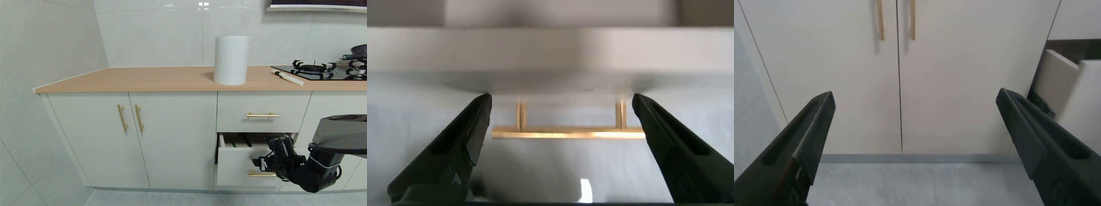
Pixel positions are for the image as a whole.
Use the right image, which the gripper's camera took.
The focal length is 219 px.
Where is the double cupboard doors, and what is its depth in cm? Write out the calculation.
Pixel: (901, 63)
Opposite edges: (767, 68), (1035, 68)
Size in the image = 1035 − 767 = 268 px
Actual size ≈ 76.9 cm
Depth = focal length × actual size / size in the image = 219 × 76.9 / 268 = 62.8 cm
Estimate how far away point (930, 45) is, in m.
0.582
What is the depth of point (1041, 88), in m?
0.620
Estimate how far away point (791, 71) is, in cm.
62.2
